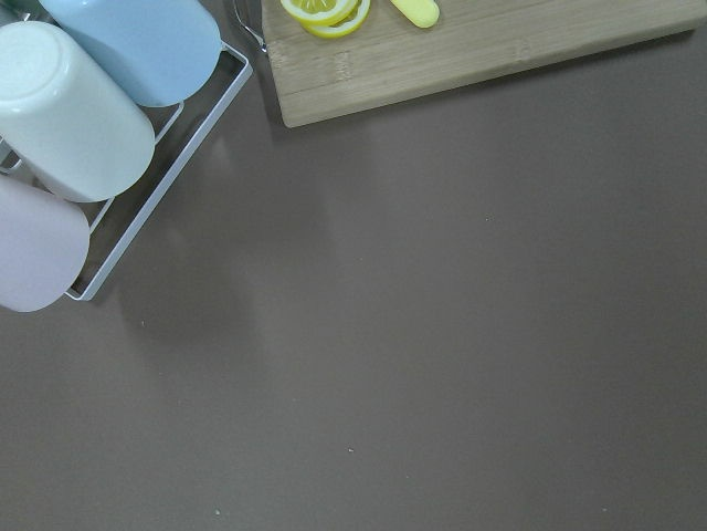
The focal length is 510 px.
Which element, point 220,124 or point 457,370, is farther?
point 220,124

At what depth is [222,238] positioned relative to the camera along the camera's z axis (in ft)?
1.322

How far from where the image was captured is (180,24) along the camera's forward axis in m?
0.293

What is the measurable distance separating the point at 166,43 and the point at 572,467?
15.36 inches

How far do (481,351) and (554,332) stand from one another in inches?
2.20

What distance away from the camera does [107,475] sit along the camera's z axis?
0.393m

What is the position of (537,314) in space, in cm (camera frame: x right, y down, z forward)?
(13.7, 3.4, 38.5)

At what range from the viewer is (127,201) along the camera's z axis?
406 millimetres

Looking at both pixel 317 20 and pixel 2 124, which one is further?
pixel 317 20

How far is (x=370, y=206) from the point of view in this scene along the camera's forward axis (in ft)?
1.307

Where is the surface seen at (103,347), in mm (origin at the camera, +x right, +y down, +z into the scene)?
(-196, 62, 401)

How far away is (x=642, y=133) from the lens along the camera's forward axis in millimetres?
391

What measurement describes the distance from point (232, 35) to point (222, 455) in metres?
0.331

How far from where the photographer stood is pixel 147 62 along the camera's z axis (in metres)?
0.294

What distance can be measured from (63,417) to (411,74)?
1.233ft

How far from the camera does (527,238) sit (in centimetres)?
39.0

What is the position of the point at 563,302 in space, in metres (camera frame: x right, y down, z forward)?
(0.157, 0.025, 0.384)

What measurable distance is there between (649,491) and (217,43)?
42.9 cm

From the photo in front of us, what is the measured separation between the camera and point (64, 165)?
0.287m

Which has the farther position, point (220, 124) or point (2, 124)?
point (220, 124)

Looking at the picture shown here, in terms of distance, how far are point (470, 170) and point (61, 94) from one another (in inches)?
10.80
